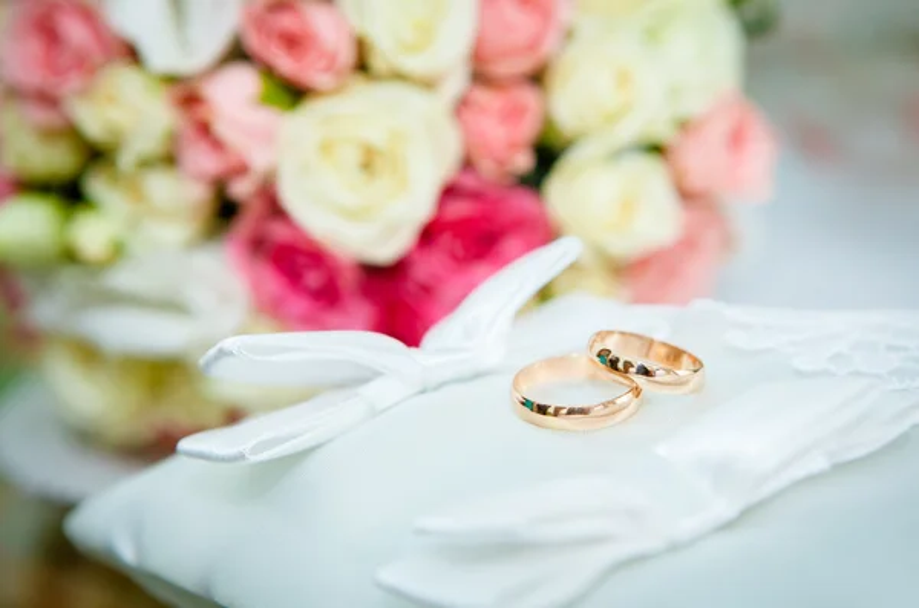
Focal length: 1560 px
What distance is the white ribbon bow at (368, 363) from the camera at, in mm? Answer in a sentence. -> The z-distance from the camera to the white ribbon bow at (368, 363) is 268 millimetres.
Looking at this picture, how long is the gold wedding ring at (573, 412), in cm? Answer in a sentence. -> Based on the photo, the length of the gold wedding ring at (573, 412) is estimated at 2.1 centimetres.
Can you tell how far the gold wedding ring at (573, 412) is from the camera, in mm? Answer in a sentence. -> Looking through the camera, the gold wedding ring at (573, 412) is about 248 millimetres away.
